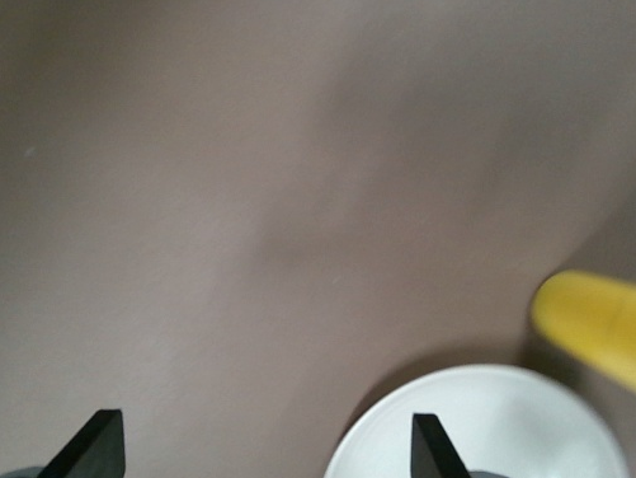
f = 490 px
I'd like the distance from the camera to the point at (213,320).
A) 22 centimeters
B) 33 centimeters
B

I'd like the distance from the camera to the point at (12,23).
A) 10 centimeters
B) 17 centimeters
C) 55 centimeters
D) 31 centimeters
D

I'd like the distance from the camera to the point at (10,334).
A) 14 centimeters
B) 33 centimeters
C) 22 centimeters
B

I'd like the distance from the camera to the point at (443,259).
A) 63 centimeters
B) 17 centimeters
C) 32 centimeters
D) 123 centimeters
C

